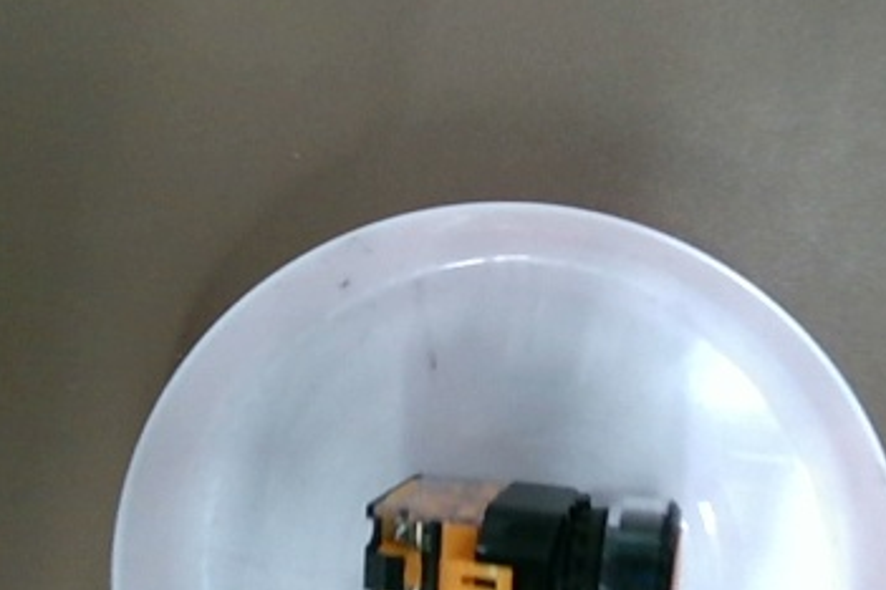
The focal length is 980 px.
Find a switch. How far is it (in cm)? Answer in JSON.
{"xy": [518, 568], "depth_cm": 20.4}
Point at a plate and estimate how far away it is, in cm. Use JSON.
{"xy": [276, 525], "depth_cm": 23.9}
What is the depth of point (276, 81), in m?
0.232
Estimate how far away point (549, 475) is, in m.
0.239
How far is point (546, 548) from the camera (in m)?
0.204
